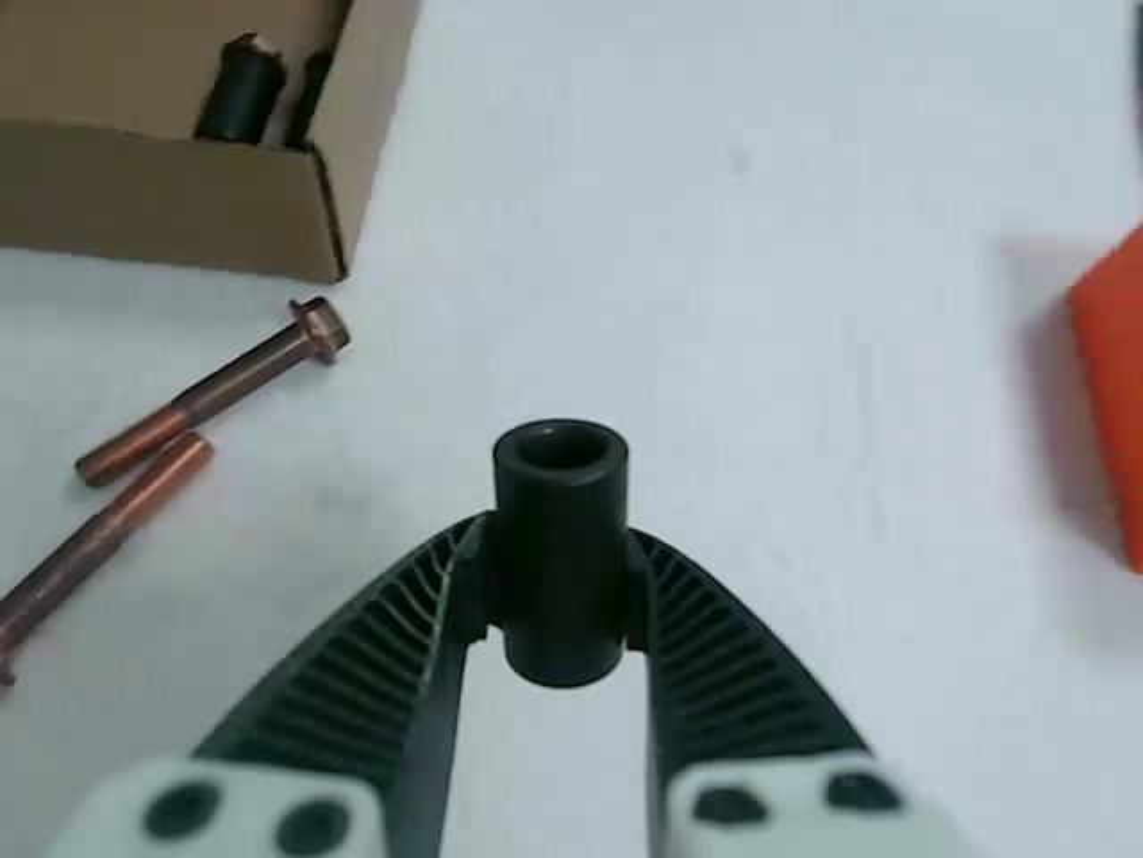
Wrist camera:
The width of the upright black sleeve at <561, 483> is 22 millimeters.
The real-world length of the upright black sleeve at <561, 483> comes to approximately 44 millimeters.
